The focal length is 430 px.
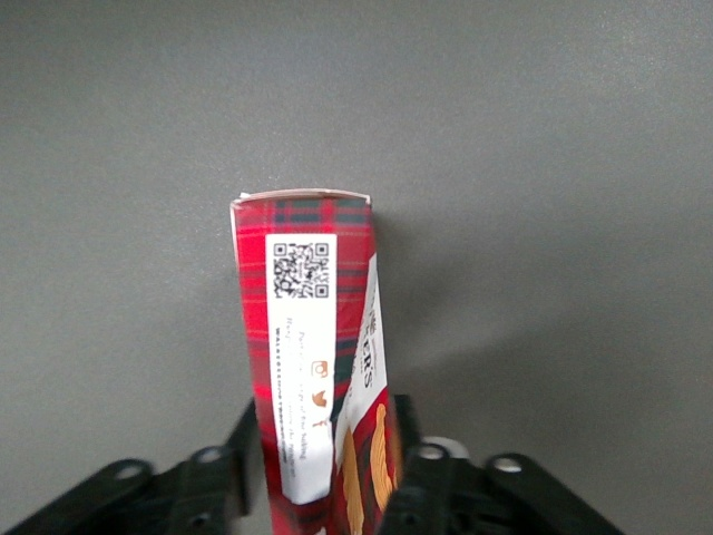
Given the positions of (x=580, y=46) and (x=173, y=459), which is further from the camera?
(x=173, y=459)

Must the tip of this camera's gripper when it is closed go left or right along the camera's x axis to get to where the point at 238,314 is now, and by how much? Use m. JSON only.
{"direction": "left", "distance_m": 0.050}

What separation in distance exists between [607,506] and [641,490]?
1.9 centimetres

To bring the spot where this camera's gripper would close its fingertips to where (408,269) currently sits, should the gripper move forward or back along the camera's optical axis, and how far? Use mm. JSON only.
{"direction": "forward", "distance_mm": 56}

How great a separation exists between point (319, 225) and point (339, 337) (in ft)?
0.095

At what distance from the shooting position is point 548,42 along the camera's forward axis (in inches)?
8.24

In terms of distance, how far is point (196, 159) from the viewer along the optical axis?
21.7 cm

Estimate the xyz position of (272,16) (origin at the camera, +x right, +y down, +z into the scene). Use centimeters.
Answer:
(-4.3, -12.6, 21.1)

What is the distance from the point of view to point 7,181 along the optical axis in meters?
0.220

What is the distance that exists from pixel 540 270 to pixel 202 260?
0.172m

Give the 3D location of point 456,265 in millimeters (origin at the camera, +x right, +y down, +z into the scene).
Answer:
(49, -4, 219)

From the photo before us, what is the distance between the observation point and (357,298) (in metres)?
0.111

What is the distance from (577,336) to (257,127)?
193 mm

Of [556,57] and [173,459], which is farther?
[173,459]

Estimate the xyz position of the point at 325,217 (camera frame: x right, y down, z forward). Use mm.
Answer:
(-8, -14, 106)

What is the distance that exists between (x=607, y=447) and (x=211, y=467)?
0.679ft

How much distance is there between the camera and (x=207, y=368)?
0.226 m

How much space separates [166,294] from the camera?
0.223 metres

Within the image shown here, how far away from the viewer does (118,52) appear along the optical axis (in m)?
0.214

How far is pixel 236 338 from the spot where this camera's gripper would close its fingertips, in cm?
8.2

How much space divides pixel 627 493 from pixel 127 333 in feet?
0.904

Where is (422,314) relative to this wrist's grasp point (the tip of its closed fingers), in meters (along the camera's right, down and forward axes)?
(0.044, -0.031, 0.058)

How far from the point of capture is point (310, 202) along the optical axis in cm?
10.6

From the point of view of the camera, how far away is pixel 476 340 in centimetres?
22.1
